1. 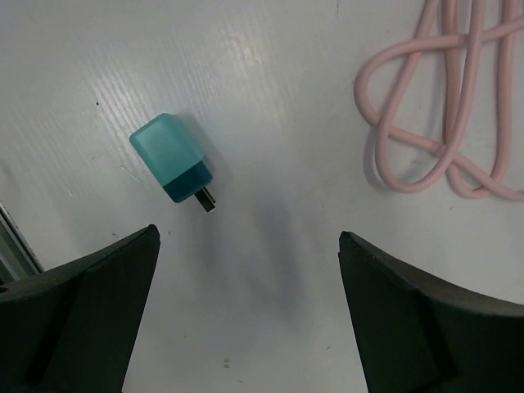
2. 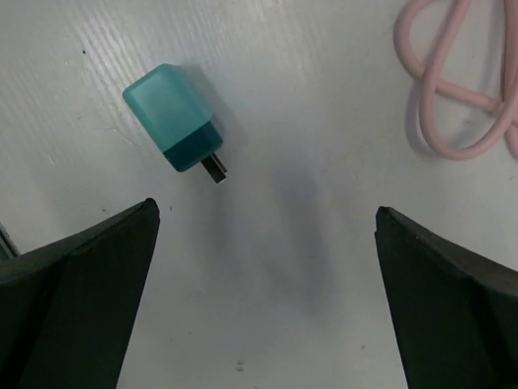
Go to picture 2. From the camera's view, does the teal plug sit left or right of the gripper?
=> left
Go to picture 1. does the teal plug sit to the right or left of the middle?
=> left
